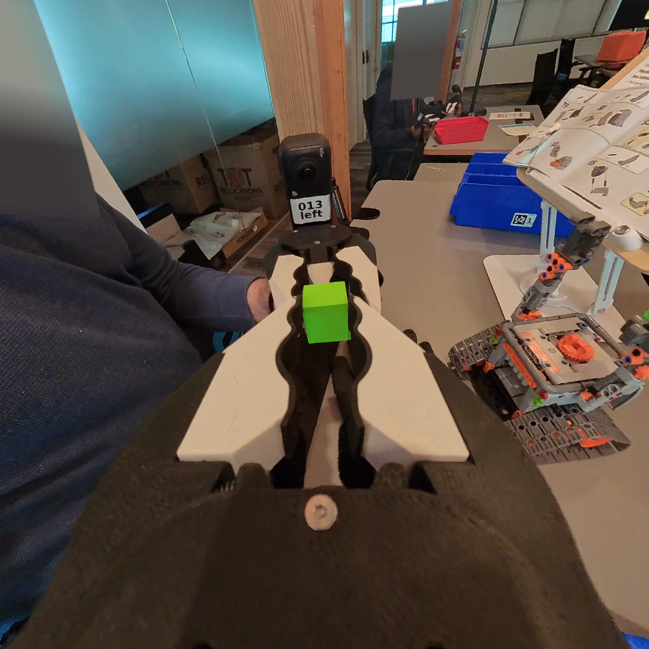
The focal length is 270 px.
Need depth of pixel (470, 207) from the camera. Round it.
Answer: It's 24in away.
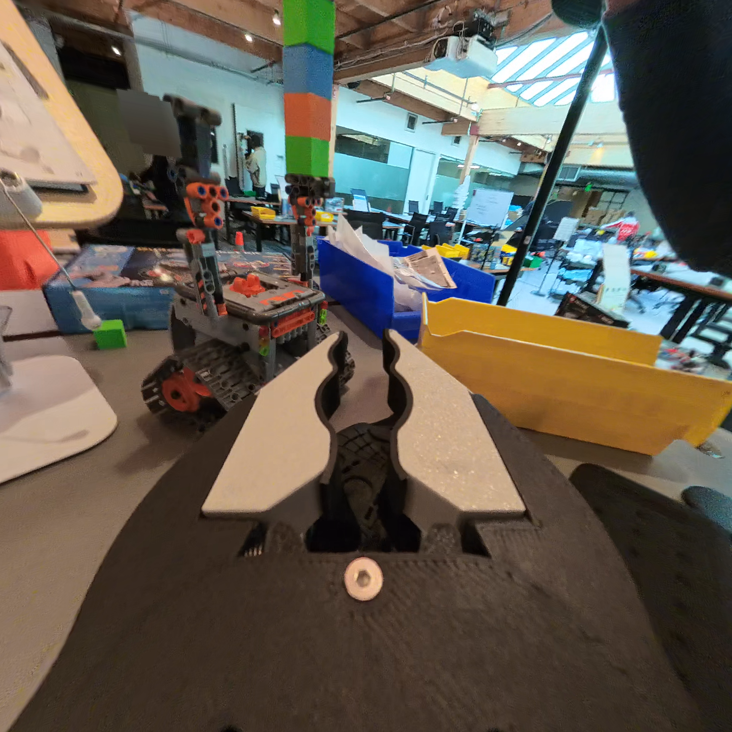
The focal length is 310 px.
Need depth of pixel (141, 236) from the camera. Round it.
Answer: It's 43in away.
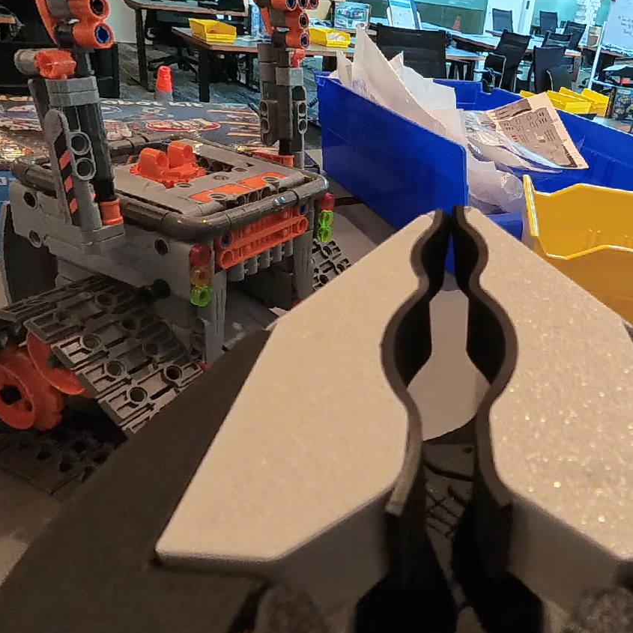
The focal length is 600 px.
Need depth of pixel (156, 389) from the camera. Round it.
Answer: It's 9in away.
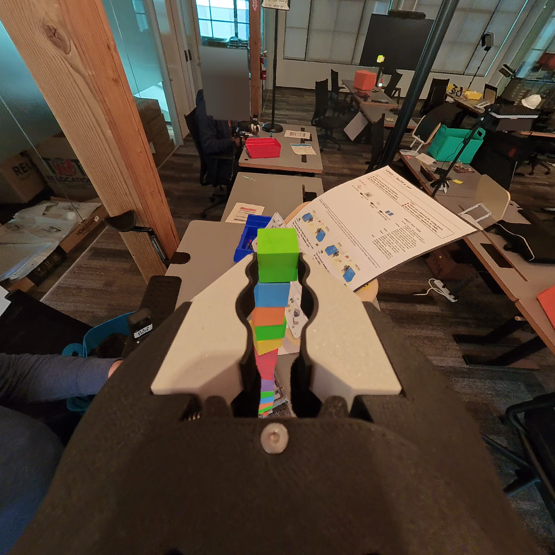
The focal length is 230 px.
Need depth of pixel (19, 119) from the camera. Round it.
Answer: It's 66in away.
